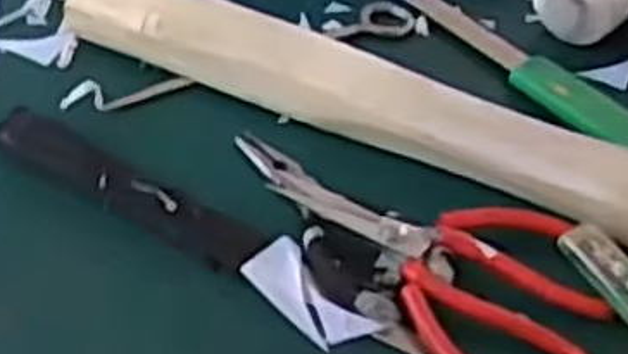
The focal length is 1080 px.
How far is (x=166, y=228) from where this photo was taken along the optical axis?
1.604ft

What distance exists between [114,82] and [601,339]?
0.27 metres

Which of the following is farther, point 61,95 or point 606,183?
point 61,95

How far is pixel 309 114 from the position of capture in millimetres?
538

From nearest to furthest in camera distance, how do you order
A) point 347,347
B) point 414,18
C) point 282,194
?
point 347,347
point 282,194
point 414,18

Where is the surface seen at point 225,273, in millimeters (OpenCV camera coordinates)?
(-39, 42, 476)

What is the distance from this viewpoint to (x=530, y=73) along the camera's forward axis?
581 mm

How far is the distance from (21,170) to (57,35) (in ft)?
0.36

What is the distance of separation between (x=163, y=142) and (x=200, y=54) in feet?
0.17

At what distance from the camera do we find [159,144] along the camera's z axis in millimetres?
527

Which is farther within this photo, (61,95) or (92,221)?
(61,95)

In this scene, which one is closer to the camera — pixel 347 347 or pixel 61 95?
pixel 347 347

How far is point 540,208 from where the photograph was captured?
50.2cm

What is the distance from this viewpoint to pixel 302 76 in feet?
1.76

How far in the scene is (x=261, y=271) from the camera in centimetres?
47.6

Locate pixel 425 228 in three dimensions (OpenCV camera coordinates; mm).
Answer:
(49, 23, 491)

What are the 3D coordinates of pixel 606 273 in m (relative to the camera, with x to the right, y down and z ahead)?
(0.122, 0.040, 0.474)

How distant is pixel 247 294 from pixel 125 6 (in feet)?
0.60

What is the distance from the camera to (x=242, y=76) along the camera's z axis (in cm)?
54.4

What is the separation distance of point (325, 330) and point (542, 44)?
251 millimetres

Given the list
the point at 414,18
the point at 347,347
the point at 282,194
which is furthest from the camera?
the point at 414,18

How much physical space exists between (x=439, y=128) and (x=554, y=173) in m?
0.06

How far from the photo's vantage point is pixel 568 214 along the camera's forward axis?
49.8 cm
